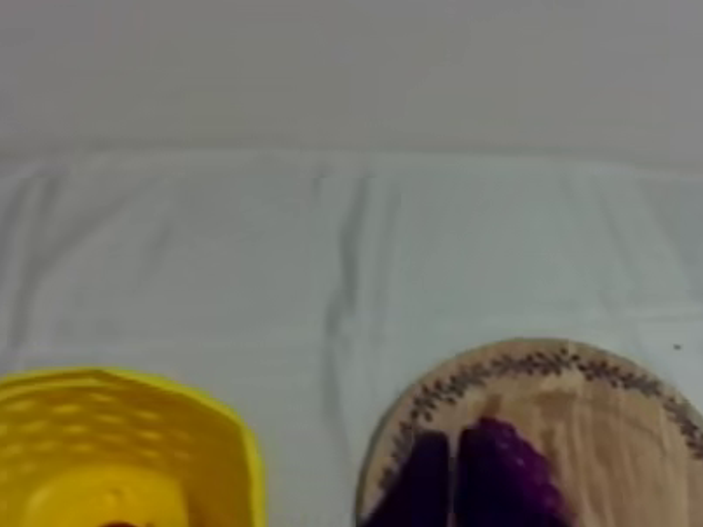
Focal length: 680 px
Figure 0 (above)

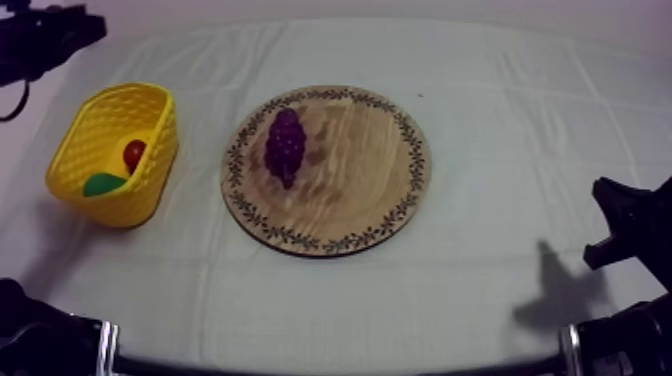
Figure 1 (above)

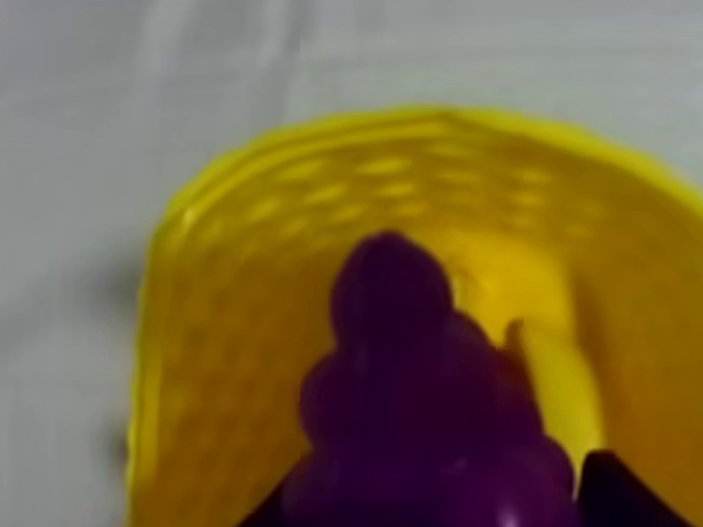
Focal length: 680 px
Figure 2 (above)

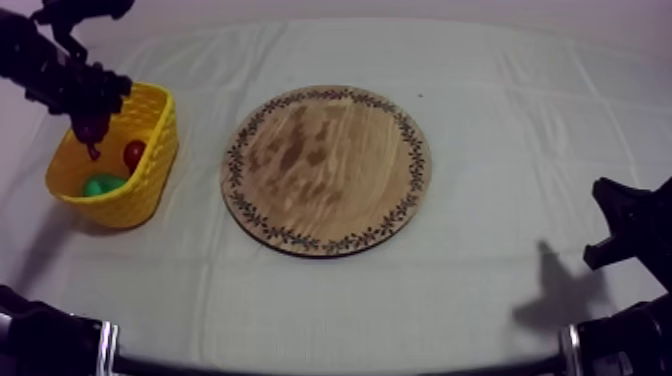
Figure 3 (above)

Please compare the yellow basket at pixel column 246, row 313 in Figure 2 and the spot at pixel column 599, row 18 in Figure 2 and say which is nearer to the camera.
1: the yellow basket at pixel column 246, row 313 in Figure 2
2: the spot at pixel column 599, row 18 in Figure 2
1
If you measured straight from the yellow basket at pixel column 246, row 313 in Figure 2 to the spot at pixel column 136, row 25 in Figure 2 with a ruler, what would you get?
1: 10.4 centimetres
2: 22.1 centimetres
2
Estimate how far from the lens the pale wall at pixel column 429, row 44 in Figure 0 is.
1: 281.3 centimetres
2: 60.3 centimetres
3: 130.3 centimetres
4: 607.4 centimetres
2
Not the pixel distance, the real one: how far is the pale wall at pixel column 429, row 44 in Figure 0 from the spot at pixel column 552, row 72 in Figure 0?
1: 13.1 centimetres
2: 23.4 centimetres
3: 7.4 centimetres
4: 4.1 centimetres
1
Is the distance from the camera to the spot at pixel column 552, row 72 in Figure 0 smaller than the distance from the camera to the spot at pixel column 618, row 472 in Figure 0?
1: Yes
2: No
2
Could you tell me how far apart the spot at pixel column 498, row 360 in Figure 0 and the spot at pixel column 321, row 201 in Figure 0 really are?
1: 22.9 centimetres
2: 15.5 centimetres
1
